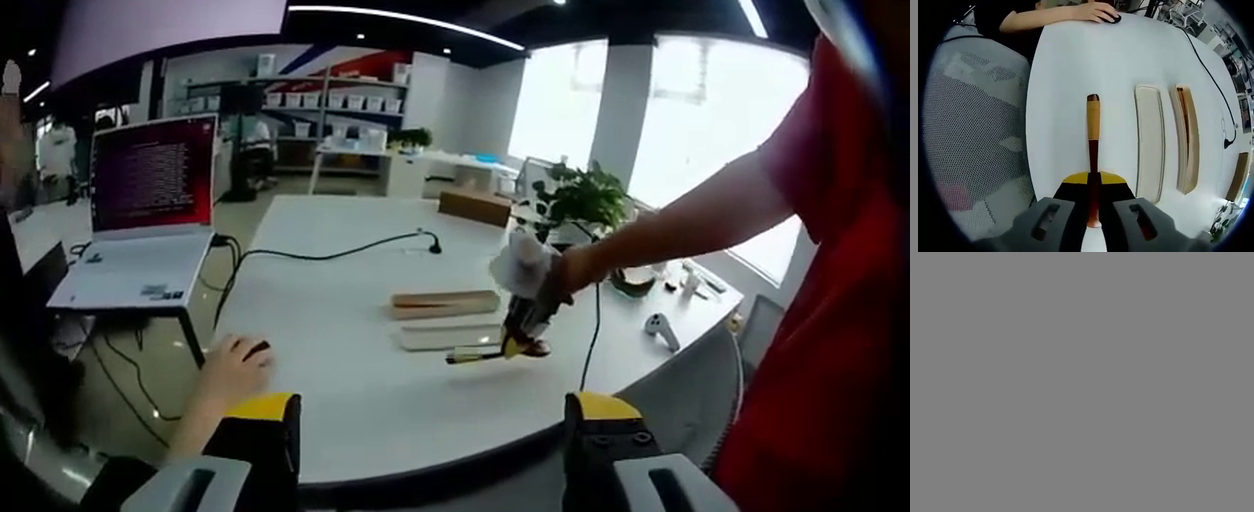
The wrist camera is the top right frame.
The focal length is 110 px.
- Can you measure the wooden handle near x=1093, y=134 to the wooden tray near x=1186, y=139? Use cm. Answer in a sentence.
- The direct distance between the wooden handle near x=1093, y=134 and the wooden tray near x=1186, y=139 works out to 18.9 cm.
- Are the camera and the wooden handle near x=1093, y=134 less than 7.2 cm apart?
- no
- distance from camera to the wooden tray near x=1186, y=139? Use cm. Answer in a sentence.
- The range from the camera to the wooden tray near x=1186, y=139 is 15.6 cm.
